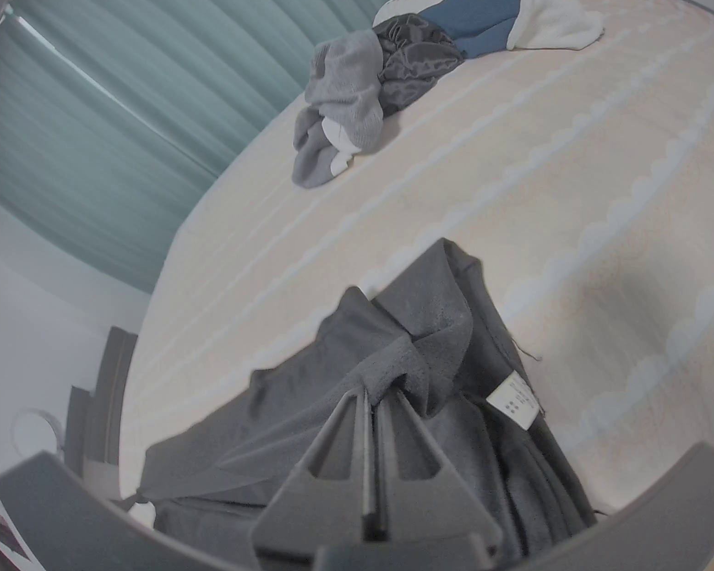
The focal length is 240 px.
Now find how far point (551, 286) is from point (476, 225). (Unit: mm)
The actual distance between point (476, 225) and point (551, 286) is close to 67 mm.

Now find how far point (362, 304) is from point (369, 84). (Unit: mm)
The actual distance between point (369, 84) and point (362, 304) is close to 275 mm.

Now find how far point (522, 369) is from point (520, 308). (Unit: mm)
The actual distance between point (520, 308) and point (522, 369) is close to 34 mm.

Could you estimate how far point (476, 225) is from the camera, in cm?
Point (476, 225) appears at a camera distance of 15.3 cm.

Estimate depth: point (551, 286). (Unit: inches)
Point (551, 286) appears at a camera distance of 4.3 in.

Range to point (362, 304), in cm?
The camera is separated from point (362, 304) by 16.7 cm.

